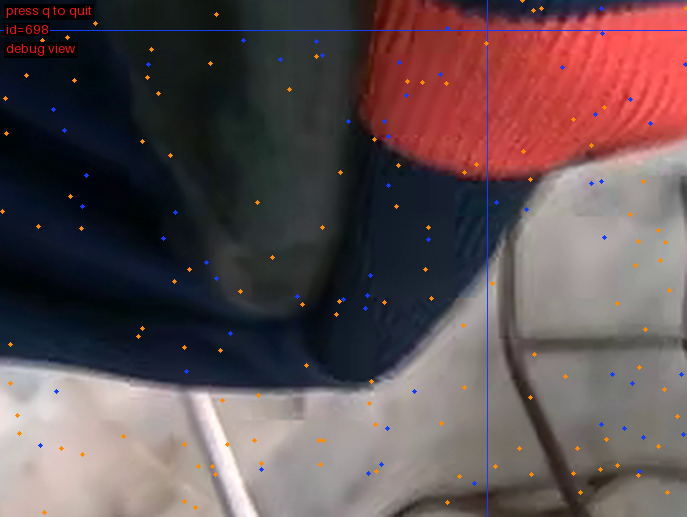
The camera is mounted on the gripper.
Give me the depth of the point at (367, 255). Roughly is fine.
about 9 cm
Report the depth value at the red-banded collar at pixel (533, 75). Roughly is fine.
about 7 cm
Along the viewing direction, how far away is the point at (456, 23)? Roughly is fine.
about 7 cm
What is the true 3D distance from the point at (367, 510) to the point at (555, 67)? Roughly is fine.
about 138 cm
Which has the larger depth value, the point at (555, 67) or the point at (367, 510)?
the point at (367, 510)
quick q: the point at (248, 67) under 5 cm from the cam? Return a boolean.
false
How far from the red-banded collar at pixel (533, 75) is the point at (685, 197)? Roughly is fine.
about 149 cm
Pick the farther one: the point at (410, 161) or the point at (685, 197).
the point at (685, 197)
